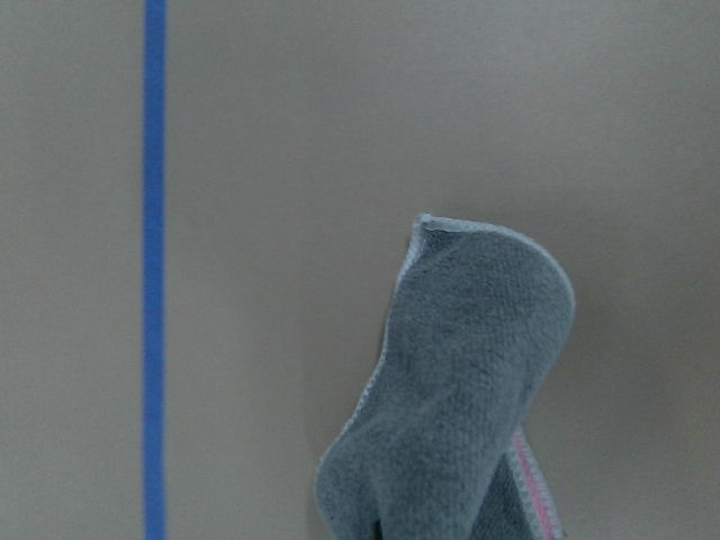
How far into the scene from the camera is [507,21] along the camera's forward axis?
0.213 metres

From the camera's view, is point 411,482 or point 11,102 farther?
point 11,102

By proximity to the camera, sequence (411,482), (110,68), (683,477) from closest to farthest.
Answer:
(411,482)
(683,477)
(110,68)

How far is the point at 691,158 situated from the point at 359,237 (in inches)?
5.37

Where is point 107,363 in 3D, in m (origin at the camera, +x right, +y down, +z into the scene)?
(-0.113, 0.042, 0.231)

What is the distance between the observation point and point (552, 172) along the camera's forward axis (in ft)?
0.695

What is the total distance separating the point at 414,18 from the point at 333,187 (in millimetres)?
78

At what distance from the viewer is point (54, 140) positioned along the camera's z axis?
23.3 cm

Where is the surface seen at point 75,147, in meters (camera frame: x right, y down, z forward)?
(-0.127, -0.054, 0.232)

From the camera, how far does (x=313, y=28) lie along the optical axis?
0.725 ft

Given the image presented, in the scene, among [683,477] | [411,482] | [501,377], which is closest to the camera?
[411,482]

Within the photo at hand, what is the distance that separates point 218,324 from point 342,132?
0.098m

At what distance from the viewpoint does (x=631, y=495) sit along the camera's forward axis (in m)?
0.209

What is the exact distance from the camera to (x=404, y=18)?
0.217 metres

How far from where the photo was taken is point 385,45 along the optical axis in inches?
8.59

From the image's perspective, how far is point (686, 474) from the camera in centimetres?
20.7

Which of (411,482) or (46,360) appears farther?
(46,360)

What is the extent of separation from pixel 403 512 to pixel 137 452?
14.5 cm

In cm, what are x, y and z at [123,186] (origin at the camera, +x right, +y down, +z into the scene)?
(-10.5, -3.6, 23.0)

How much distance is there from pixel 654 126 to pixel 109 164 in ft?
0.755

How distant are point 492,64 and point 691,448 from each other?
174mm

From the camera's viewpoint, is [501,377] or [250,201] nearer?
[501,377]

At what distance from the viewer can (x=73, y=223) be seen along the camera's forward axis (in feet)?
0.762
